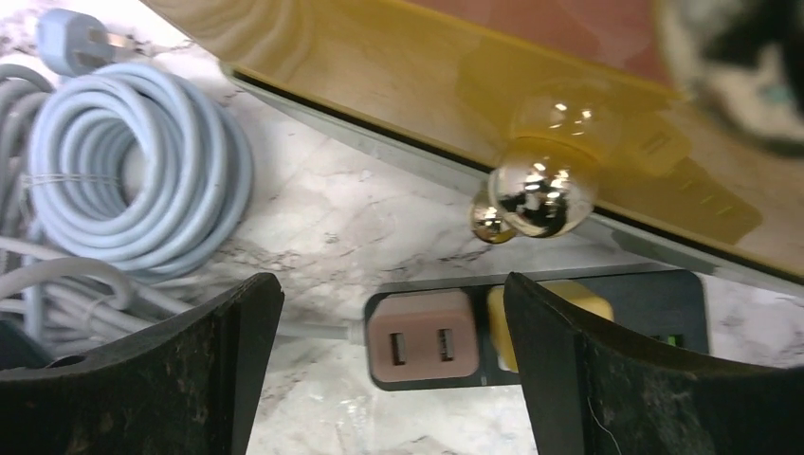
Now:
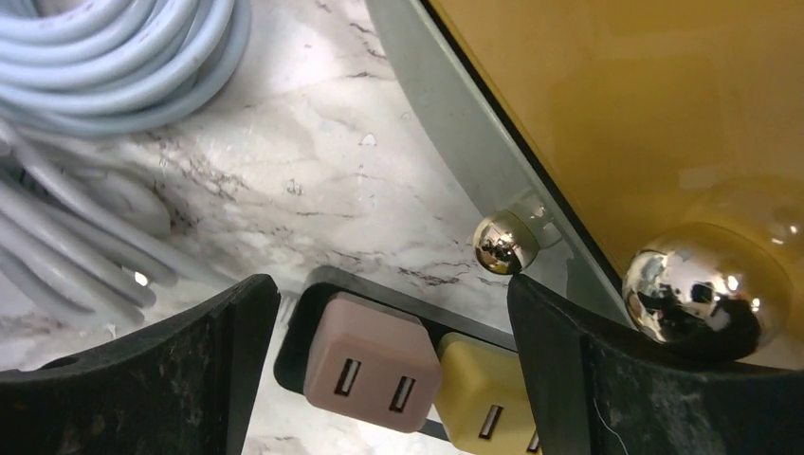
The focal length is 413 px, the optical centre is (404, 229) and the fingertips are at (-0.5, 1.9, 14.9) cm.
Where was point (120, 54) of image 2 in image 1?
[173, 206]
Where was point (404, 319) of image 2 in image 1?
[442, 293]
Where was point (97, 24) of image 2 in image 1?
[153, 196]
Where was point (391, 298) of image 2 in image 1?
[442, 285]
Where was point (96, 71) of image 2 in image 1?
[164, 225]
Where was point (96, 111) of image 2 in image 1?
[177, 251]
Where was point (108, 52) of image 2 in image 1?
[167, 209]
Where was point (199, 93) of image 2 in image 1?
[235, 207]
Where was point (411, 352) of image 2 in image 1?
[438, 309]
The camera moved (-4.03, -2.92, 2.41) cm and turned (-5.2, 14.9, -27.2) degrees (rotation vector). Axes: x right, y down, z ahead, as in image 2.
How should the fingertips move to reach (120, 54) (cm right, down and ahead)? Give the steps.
Same point in image 1: (173, 206)
Lens distortion: small
With the camera's turn undone = (173, 206) rotated by (5.2, -14.9, 27.2) degrees = (58, 4)
Parallax in x = 58 - 120 = -62 px
Pixels from centre = 58 - 404 = -346 px
Depth = (focal length * move right - pixels from centre * move ahead) / parallax = (413 * (-4.03) - (-346) * 2.41) / (-62) = (-1664.39 - (-833.86)) / (-62) = -830.53 / (-62) = 13.4 cm
Right of the camera: about -9.4 cm
Down from the camera: about -5.7 cm
Offset = (right, down, depth) - fingertips = (-9.4, -5.7, 13.4) - (-0.5, 1.9, 14.9) = (-8.9, -7.6, -1.5) cm
Between the fingers? no
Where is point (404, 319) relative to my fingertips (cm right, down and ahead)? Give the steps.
Same point in image 1: (442, 293)
Lens distortion: small
With the camera's turn undone = (442, 293) rotated by (5.2, -14.9, 27.2) degrees = (313, 242)
Parallax in x = 313 - 404 = -91 px
Pixels from centre = 313 - 404 = -91 px
Depth = (focal length * move right - pixels from centre * move ahead) / parallax = (413 * (-4.03) - (-91) * 2.41) / (-91) = (-1664.39 - (-219.31)) / (-91) = -1445.08 / (-91) = 15.9 cm
Right of the camera = (x - centre x) * depth / focal length = (404 - 404) * 15.9 / 413 = 0.0 cm
Down from the camera = (y - centre y) * depth / focal length = (319 - 229) * 15.9 / 413 = 3.5 cm
Offset = (right, down, depth) - fingertips = (0.0, 3.5, 15.9) - (-0.5, 1.9, 14.9) = (0.5, 1.6, 1.0) cm
Between the fingers? maybe
